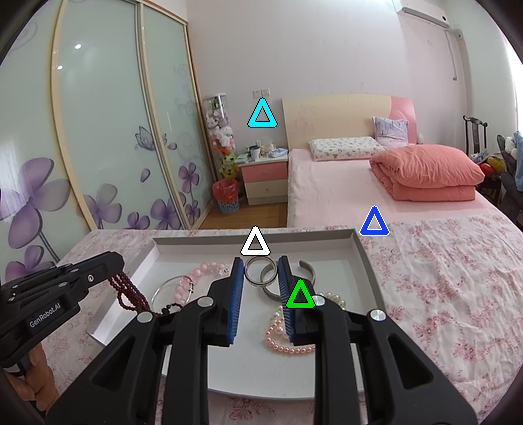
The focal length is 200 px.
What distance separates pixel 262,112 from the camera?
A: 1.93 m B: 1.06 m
A
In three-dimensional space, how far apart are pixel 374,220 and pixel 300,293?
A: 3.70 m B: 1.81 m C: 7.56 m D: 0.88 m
D
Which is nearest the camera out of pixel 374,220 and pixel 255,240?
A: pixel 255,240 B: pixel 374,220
A
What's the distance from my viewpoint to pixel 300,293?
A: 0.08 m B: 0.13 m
A
